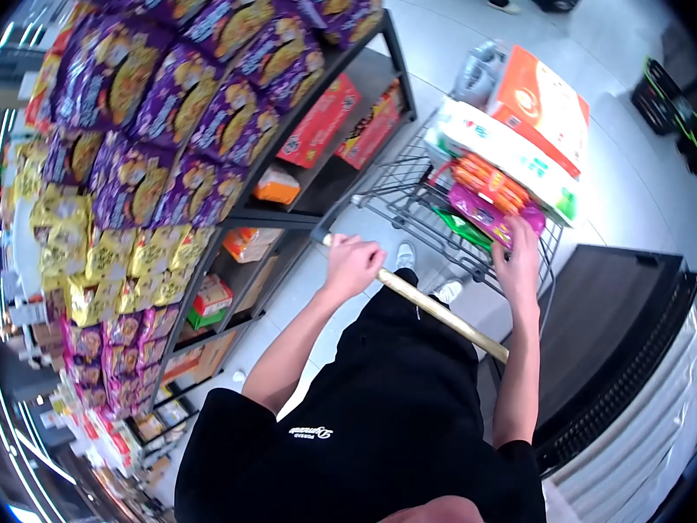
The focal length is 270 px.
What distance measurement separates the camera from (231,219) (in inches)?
29.77

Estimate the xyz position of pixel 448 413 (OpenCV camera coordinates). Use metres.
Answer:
(0.134, 0.202, 0.296)

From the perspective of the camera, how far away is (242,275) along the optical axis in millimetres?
1202

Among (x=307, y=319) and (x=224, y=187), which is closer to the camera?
(x=307, y=319)

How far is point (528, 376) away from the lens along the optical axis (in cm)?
33.2

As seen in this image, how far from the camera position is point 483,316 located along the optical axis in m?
1.215

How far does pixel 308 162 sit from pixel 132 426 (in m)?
3.073

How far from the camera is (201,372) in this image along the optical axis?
175.7cm

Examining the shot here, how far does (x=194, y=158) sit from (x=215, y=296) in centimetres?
83.3

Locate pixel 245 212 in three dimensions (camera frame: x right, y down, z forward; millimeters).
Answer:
(-319, -154, 779)

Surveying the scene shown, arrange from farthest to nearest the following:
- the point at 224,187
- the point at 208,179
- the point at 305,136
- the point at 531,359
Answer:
the point at 305,136
the point at 224,187
the point at 208,179
the point at 531,359

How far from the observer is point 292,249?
149.0 cm

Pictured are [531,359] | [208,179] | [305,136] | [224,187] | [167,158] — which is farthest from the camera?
[305,136]

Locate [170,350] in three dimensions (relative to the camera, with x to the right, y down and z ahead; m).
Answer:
(-0.814, 0.410, 0.975)

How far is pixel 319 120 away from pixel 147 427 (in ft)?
10.268

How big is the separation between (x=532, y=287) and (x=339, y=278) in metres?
0.325

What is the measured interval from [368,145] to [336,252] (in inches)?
34.84

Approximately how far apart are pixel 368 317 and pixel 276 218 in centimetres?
48.9

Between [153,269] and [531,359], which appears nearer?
[531,359]

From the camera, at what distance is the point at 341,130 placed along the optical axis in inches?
36.19

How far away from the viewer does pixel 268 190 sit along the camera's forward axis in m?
0.868

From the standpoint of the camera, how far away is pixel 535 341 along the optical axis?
34.5 centimetres

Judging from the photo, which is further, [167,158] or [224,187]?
[224,187]
